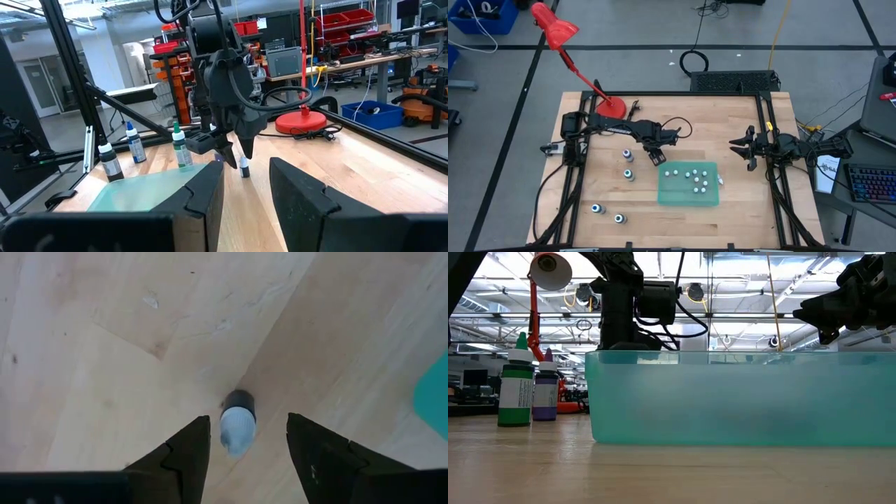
Q: Find the distance between the small food coloring bottle at (237,423) and the camera. In cm, please.
A: Approximately 10.2 cm
Q: Where does the small food coloring bottle at (237,423) sit laterally compared with the fingertips (cm)?
A: Left 0.5 cm
